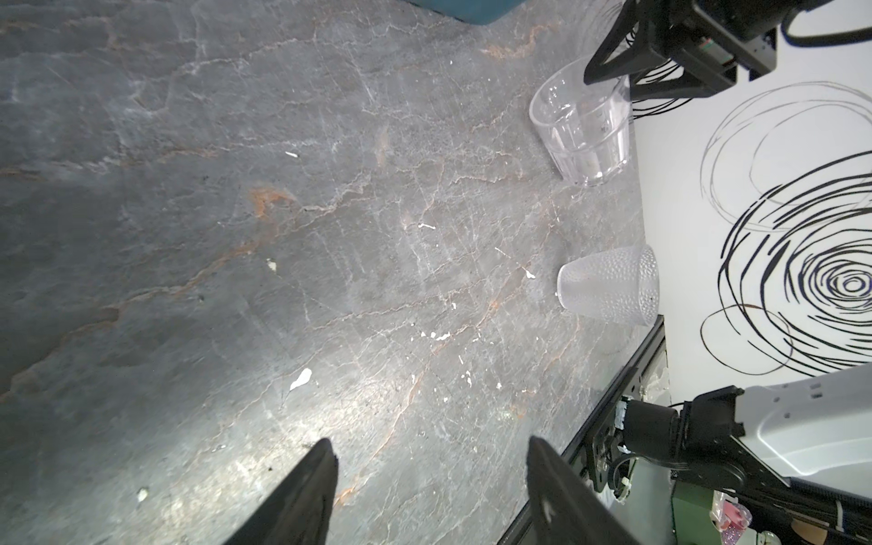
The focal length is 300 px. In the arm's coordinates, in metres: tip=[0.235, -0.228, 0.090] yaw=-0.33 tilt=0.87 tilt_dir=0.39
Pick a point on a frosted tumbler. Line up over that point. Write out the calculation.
Frosted tumbler: at (610, 282)
Where the gripper would land: (318, 391)
Error right in the image ≈ 0.251 m
Error up in the image ≈ 0.057 m
Image right, in the arm's axes = (cos(yaw), sin(yaw)) = (cos(-0.33), sin(-0.33)) = (0.946, -0.324)
Image up, in the arm's axes = (-sin(yaw), cos(yaw)) = (0.324, 0.946)
Move = error right × image right + error up × image up = 0.251 × (0.946, -0.324) + 0.057 × (0.324, 0.946) = (0.256, -0.027) m
New position = tip + move = (0.235, -0.228) + (0.256, -0.027) = (0.491, -0.255) m
Distance to move = √(0.256² + (-0.027)²) = 0.257 m
Lined up before moving (within 0.02 m)? 0.257 ≥ 0.02, so no
